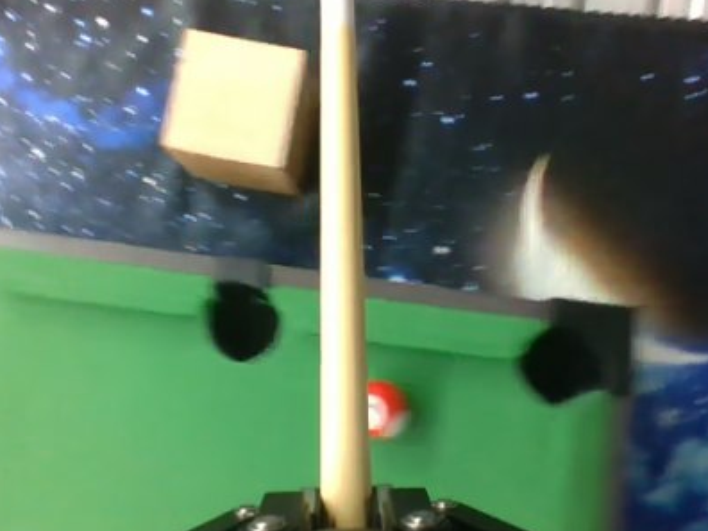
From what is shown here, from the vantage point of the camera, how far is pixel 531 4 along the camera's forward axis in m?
0.443

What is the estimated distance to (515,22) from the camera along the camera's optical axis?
0.439m

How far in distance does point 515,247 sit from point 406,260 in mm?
57

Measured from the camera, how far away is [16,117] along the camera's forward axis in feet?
1.474

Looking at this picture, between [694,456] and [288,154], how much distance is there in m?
0.252

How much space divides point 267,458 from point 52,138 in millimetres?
217

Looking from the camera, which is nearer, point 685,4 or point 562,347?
point 562,347

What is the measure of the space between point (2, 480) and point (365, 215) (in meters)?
0.217

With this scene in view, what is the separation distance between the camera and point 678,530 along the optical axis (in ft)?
1.314

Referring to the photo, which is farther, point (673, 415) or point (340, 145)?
point (673, 415)

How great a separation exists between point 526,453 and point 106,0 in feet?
1.080

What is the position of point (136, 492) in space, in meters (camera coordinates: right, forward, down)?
(-0.098, 0.366, 0.103)

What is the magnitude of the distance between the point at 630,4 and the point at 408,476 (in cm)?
27.8

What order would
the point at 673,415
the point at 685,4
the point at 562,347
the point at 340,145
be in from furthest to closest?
the point at 685,4 → the point at 673,415 → the point at 562,347 → the point at 340,145

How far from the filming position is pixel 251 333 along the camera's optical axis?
1.225 ft

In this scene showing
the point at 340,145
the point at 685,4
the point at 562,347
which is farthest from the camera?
the point at 685,4

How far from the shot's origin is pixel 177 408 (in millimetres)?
370

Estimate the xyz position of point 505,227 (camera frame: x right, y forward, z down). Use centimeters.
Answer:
(8.0, 42.5, -2.0)

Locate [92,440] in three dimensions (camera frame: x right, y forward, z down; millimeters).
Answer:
(-120, 370, 80)

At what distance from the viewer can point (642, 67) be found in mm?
432

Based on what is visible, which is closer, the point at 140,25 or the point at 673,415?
the point at 673,415

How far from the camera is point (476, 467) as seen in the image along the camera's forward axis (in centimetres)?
35.6

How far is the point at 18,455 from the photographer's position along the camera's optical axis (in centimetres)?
37.1
